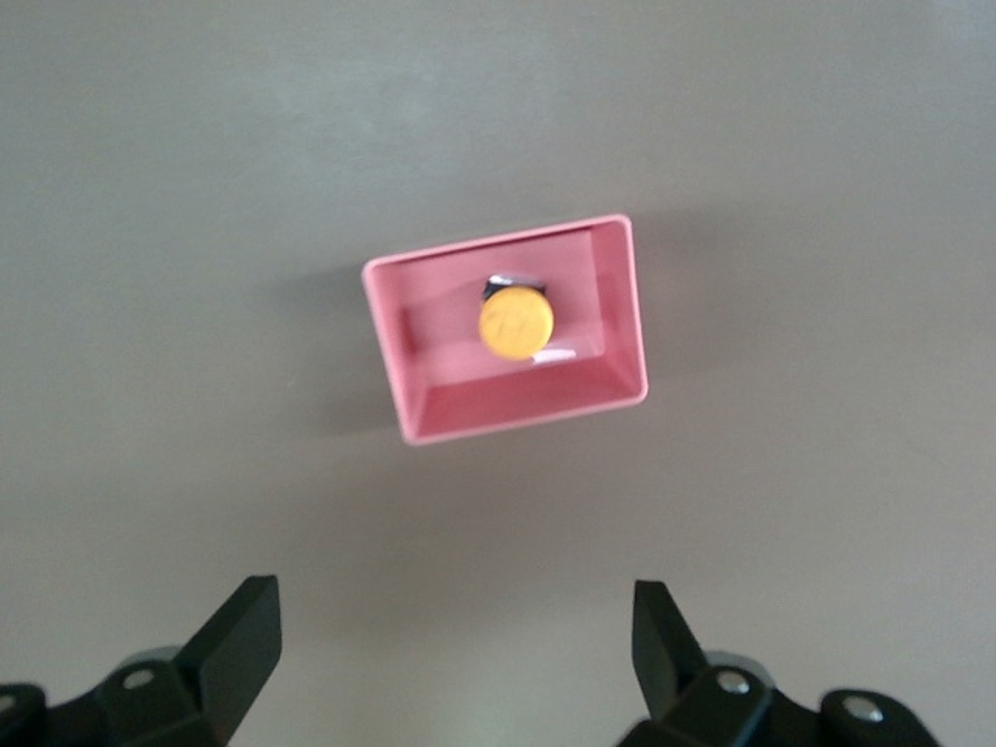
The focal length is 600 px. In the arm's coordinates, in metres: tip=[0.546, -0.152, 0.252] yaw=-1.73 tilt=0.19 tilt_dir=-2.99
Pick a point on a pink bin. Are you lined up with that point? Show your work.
Pink bin: pixel (444, 350)
Going straight down, the gripper lands at: (459, 356)
Error right in the picture ≈ -0.011 m
Error up in the picture ≈ 0.003 m
Picture right, in the arm's axes = (cos(yaw), sin(yaw)) = (cos(-1.73), sin(-1.73)) = (-0.159, -0.987)
Picture up, in the arm's axes = (-sin(yaw), cos(yaw)) = (0.987, -0.159)
Move = error right × picture right + error up × picture up = -0.011 × (-0.159, -0.987) + 0.003 × (0.987, -0.159) = (0.005, 0.010) m
Goal = tip + move = (0.546, -0.152) + (0.005, 0.010) = (0.551, -0.142) m
Length of the move = √(0.005² + 0.010²) = 0.011 m
Lined up (within 0.02 m)? 0.011 < 0.02, so yes
